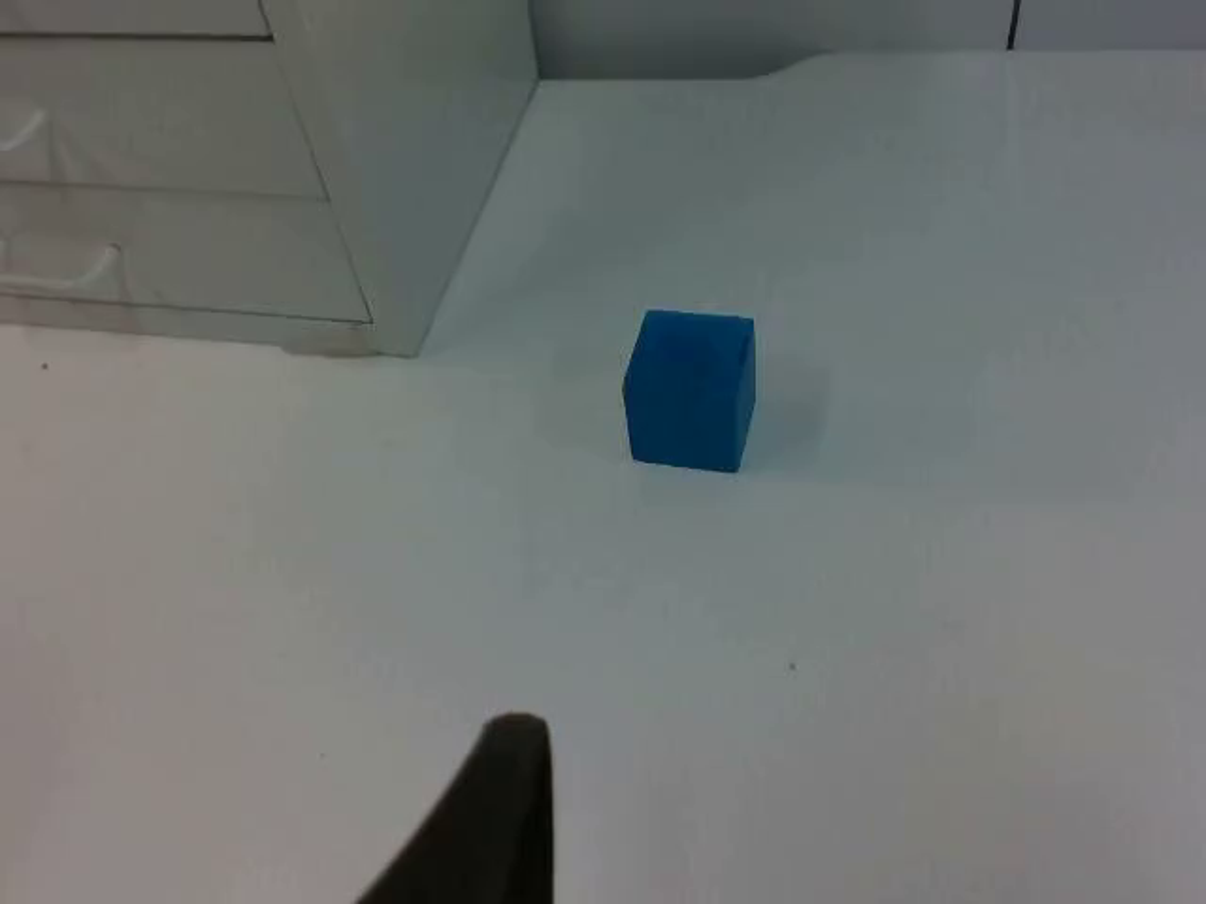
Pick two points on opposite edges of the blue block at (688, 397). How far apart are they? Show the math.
Physical span: about 6.8 cm
Endpoints: (683, 466), (696, 314)
Span in pixels = sqrt((696 - 683)^2 + (466 - 314)^2) = 153 px
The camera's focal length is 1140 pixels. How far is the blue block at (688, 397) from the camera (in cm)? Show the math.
Depth = focal length * physical span / span in pixels = 1140 * 6.8 / 153 = 50.7 cm
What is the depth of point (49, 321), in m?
0.626
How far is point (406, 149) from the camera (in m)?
0.550
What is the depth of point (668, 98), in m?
0.717
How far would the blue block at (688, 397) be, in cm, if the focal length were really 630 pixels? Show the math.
Depth = focal length * physical span / span in pixels = 630 * 6.8 / 153 = 28.0 cm
